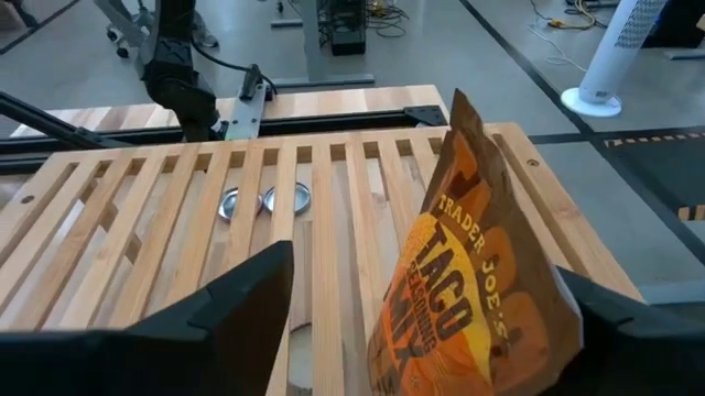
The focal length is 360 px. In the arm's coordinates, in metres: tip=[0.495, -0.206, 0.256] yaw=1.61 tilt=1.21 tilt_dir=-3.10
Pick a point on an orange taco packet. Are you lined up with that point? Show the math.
Orange taco packet: pixel (474, 274)
Going straight down, the gripper lands at: (374, 373)
Offset right in the image ≈ 0.017 m
Offset up in the image ≈ -0.020 m, after correcting for the viewing angle (in raw pixels, the point is above the landing spot)
Image right, in the arm's axes = (cos(yaw), sin(yaw)) = (cos(1.61), sin(1.61)) = (-0.039, 0.999)
Image up, in the arm's axes = (-sin(yaw), cos(yaw)) = (-0.999, -0.039)
Move = offset right · image right + offset up · image up = 0.017 · (-0.039, 0.999) + (-0.020) · (-0.999, -0.039) = (0.019, 0.018) m
New position = tip + move = (0.495, -0.206) + (0.019, 0.018) = (0.514, -0.188) m
Distance to move = √(0.019² + 0.018²) = 0.026 m
Lined up (within 0.02 m)? 0.026 ≥ 0.02, so no
